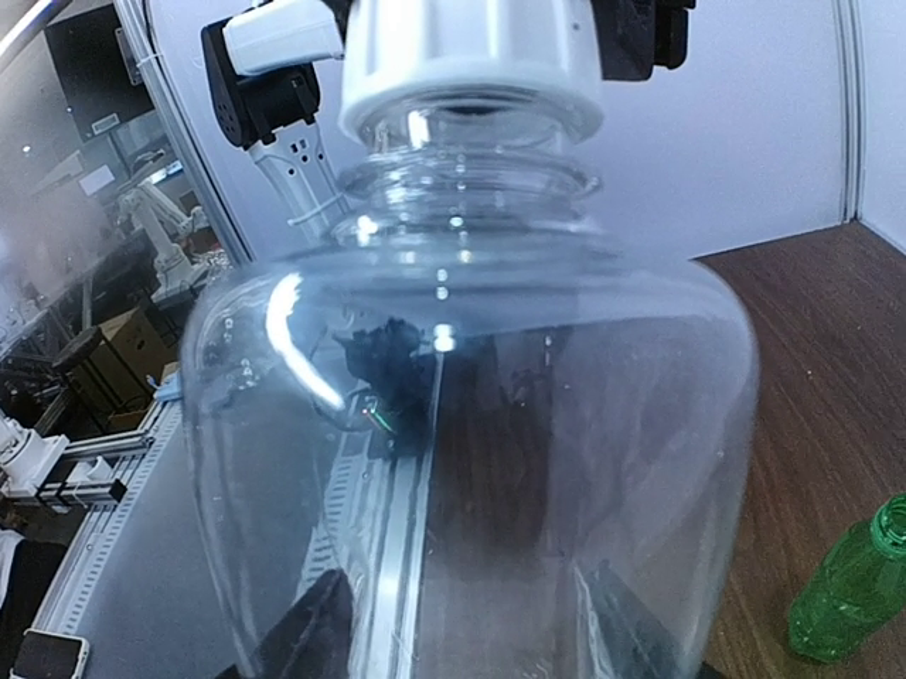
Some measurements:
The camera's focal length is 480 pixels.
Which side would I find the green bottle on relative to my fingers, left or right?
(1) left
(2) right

(2)

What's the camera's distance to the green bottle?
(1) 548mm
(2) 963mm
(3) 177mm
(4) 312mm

(3)

